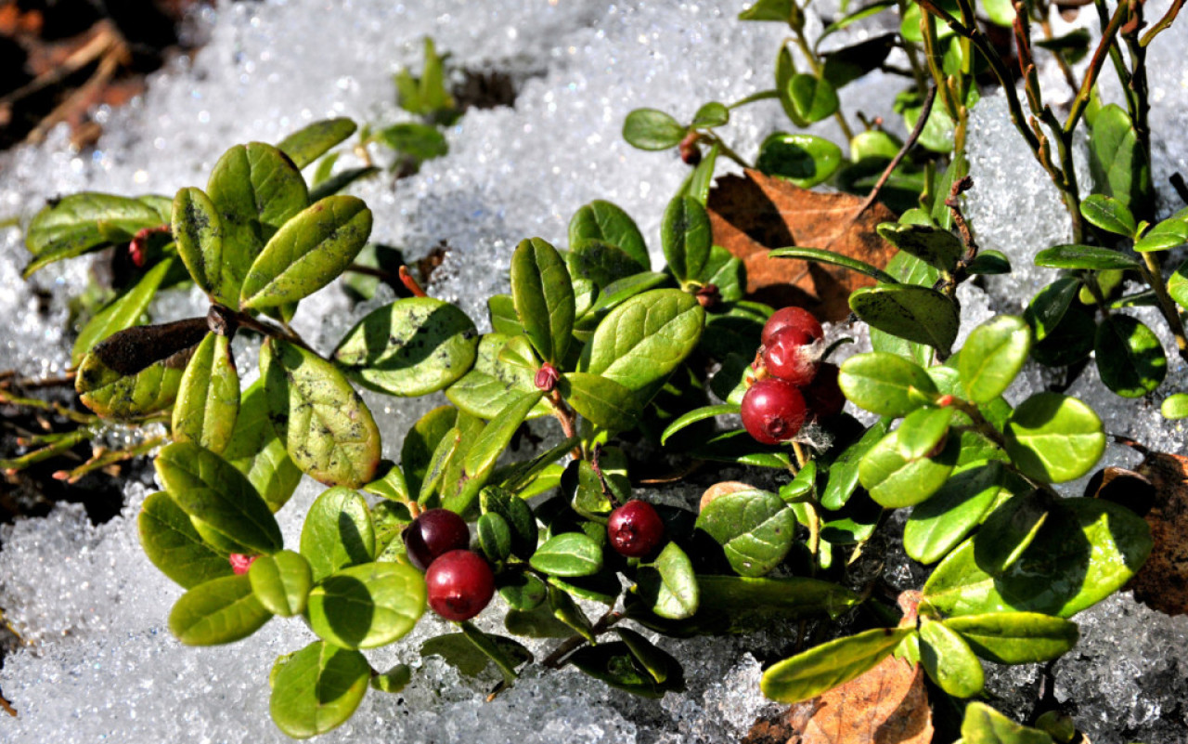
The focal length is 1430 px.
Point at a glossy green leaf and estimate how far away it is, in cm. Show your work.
Location: (252, 206)
Endpoints: (227, 297), (268, 145)
Span in the image = √((268 − 227)² + (297 − 145)²) = 157 px
Real span ≈ 1.9 cm
Distance from the camera = focal length × real span / span in the image = 1430 × 1.9 / 157 = 17.3 cm
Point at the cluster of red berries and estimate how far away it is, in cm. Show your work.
Location: (790, 379)
Endpoints: (777, 442), (803, 309)
Span in the image = √((803 − 777)² + (442 − 309)²) = 136 px
Real span ≈ 1.4 cm
Distance from the camera = focal length × real span / span in the image = 1430 × 1.4 / 136 = 14.7 cm
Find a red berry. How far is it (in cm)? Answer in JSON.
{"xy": [458, 585], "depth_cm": 14.4}
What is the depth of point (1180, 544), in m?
0.159
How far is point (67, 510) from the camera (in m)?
0.220
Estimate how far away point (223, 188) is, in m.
0.168
